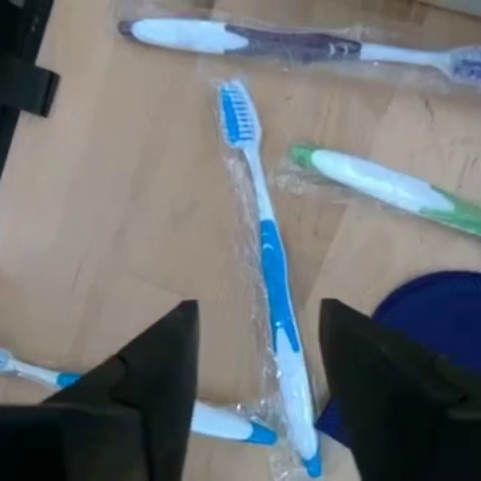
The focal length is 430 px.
If you extend the line from the green-handled toothbrush at column 454, row 207 through the blue-and-white toothbrush at column 265, row 267 beyond the blue-and-white toothbrush at column 265, row 267, does it keep heading left or right horizontally?

left

Would pushing the green-handled toothbrush at column 454, row 207 to the right, as seen from the camera, move it toward the blue-and-white toothbrush at column 265, row 267?

no

